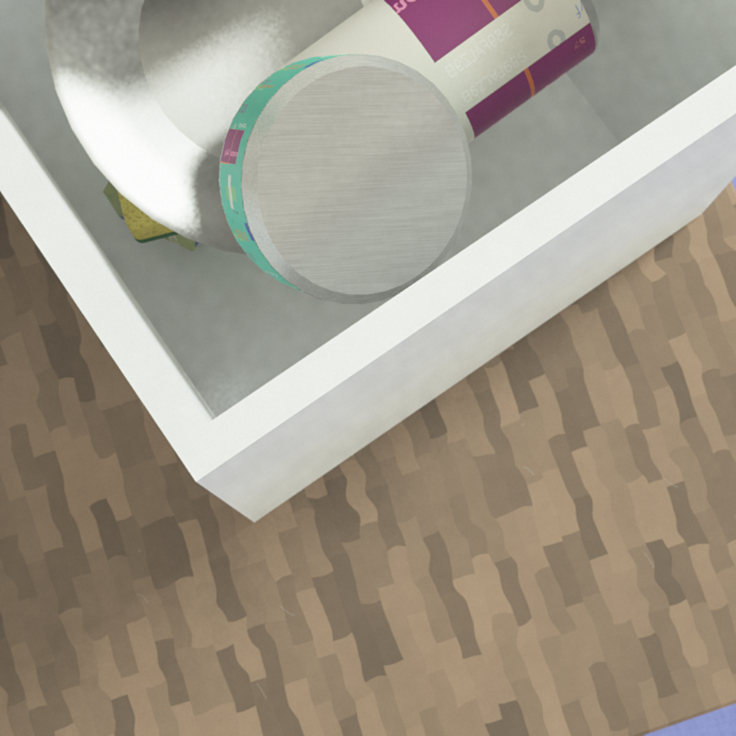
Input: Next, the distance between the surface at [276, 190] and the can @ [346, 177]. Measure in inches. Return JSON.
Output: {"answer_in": 1.0}
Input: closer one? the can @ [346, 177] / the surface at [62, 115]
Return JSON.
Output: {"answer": "can @ [346, 177]"}
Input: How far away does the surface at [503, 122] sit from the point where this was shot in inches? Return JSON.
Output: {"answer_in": 25.2}
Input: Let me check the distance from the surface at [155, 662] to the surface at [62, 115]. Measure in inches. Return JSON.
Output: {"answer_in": 10.4}
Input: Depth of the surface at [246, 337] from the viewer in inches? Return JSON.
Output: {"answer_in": 24.4}
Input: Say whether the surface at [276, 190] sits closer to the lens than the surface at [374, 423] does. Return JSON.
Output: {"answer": true}
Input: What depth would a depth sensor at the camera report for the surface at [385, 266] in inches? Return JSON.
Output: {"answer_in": 17.9}
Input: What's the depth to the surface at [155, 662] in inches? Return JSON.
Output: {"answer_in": 23.5}
